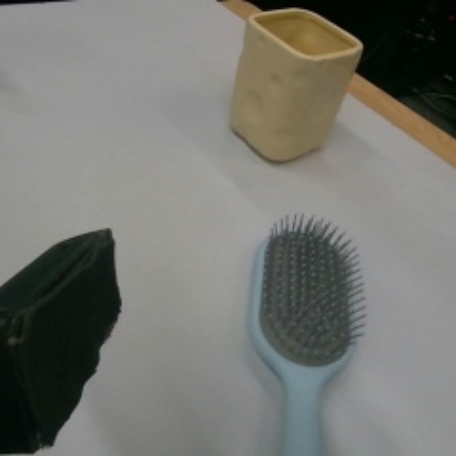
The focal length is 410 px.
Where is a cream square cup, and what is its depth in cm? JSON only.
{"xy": [289, 80], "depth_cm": 33.4}
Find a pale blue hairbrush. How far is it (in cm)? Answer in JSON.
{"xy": [304, 314], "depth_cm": 26.2}
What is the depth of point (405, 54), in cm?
171.4
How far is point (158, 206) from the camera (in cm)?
33.4
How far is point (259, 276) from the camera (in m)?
0.289
